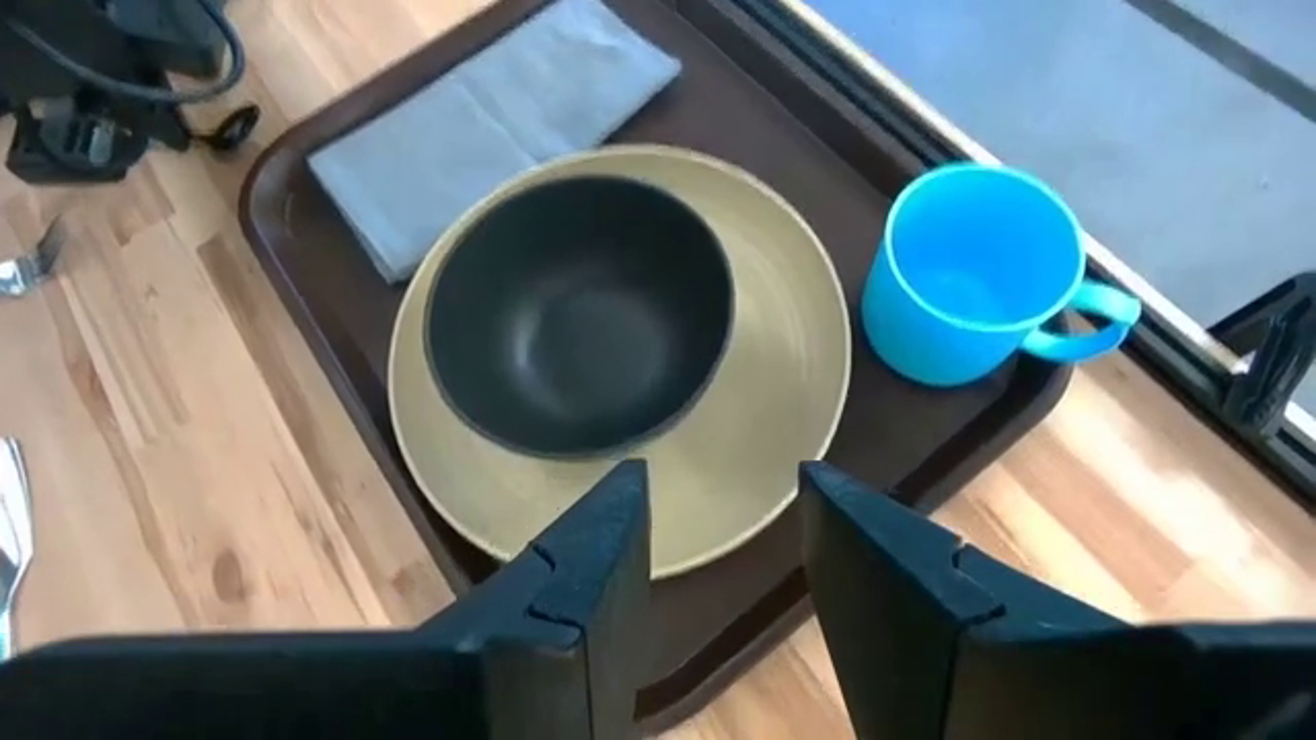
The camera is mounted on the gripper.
In this photo, of the grey napkin located at (531, 101) and the beige plate located at (755, 428), the one closer to the camera is the beige plate.
The real width of the dark bowl located at (582, 297) is roughly 0.147m.
Measured from the camera, the dark bowl located at (582, 297) is 0.377m away.
